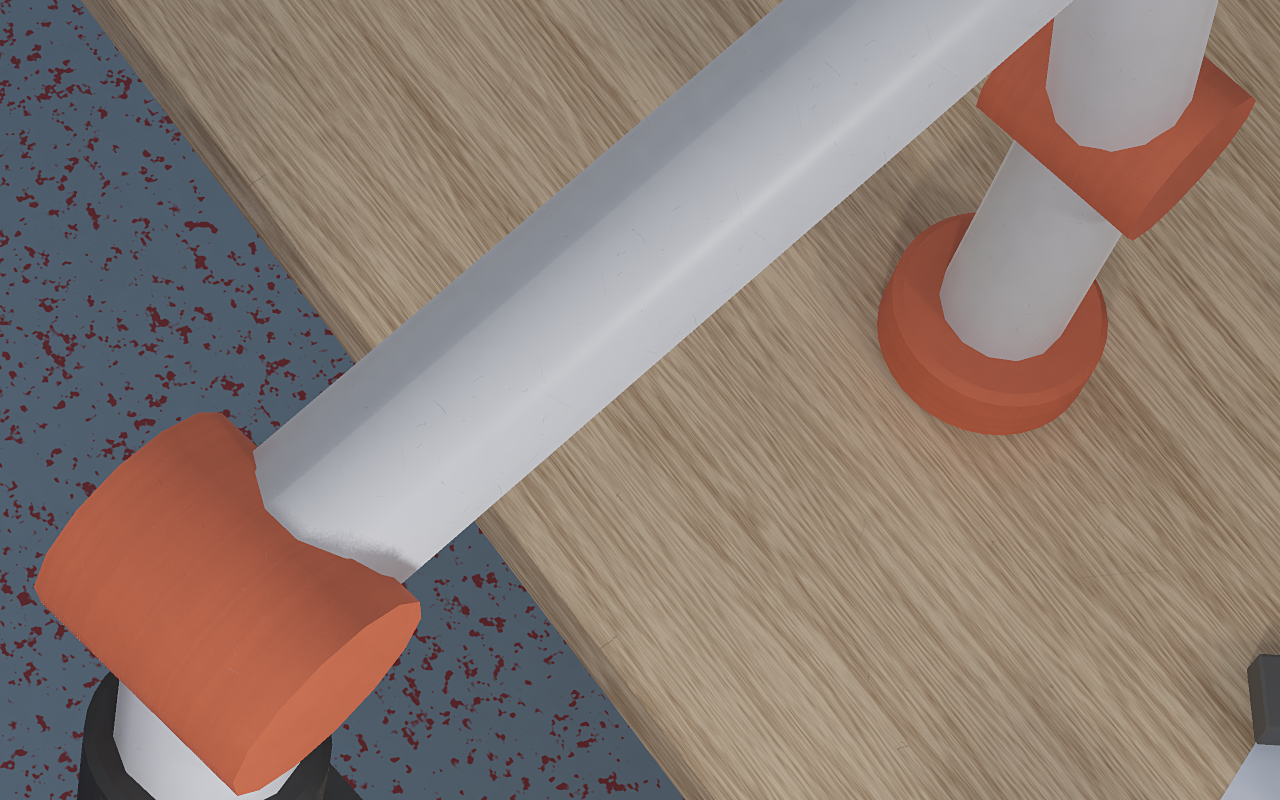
| closer one (the surface at 1198,670, the surface at 409,448) | the surface at 409,448 |
| closer one (the surface at 306,737, the surface at 1072,478) | the surface at 306,737 |
| closer one (the surface at 959,387, the surface at 183,454) | the surface at 183,454 |
| the surface at 926,355 depth value | 1.47 m |
| the surface at 1198,670 ↔ the surface at 926,355 distance | 0.18 m |
